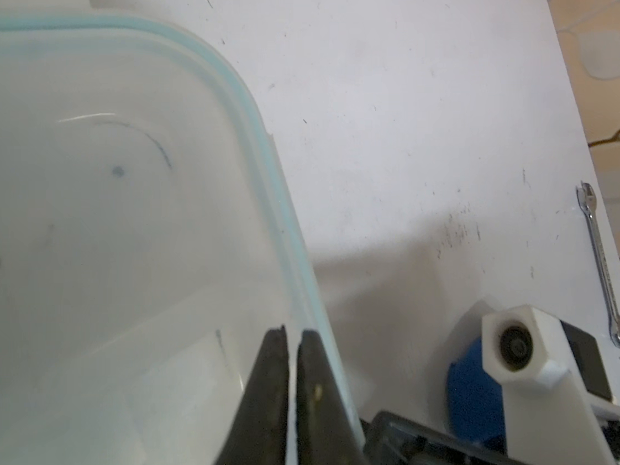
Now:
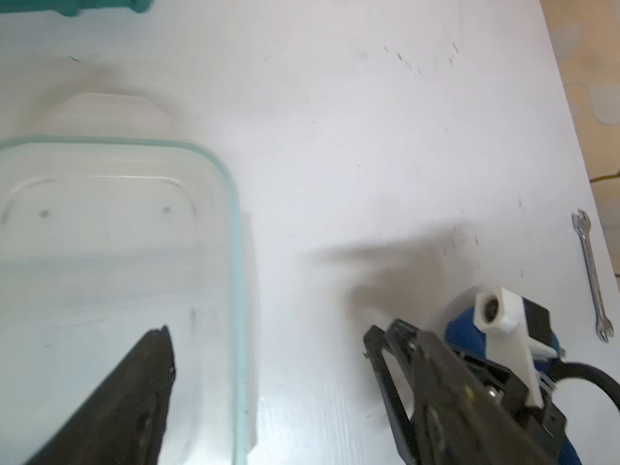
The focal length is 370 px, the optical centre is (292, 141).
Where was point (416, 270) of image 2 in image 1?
[402, 290]
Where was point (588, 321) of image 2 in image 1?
[602, 323]
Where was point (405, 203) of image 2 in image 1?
[382, 182]
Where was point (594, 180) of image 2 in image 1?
[592, 145]
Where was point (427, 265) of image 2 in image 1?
[418, 278]
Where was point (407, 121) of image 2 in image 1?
[380, 56]
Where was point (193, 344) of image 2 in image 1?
out of view
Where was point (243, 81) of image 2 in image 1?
out of view
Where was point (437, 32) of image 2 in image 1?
out of view
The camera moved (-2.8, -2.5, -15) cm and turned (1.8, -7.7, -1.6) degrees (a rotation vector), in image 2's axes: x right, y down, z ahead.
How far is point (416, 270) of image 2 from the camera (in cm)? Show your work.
Match in image 1: (402, 290)
Lens distortion: small, but non-square pixels can throw off triangulation
Depth by eye ~ 35.7 cm
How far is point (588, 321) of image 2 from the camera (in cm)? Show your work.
Match in image 1: (602, 323)
Lens distortion: small, but non-square pixels can throw off triangulation
Depth by eye ~ 45.7 cm
